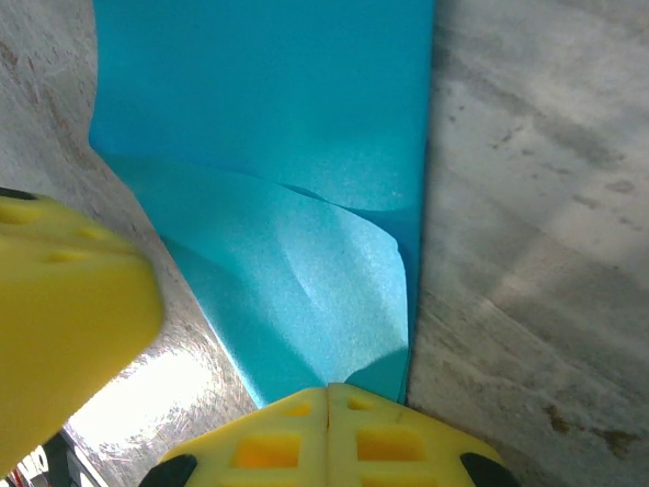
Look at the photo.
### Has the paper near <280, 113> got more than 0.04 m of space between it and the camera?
Yes.

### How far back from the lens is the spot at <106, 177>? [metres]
0.131

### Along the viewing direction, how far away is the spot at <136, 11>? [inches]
3.9

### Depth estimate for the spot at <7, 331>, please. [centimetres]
5.8

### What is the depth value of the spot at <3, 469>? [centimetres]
6.1

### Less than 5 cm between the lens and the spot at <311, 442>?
No.

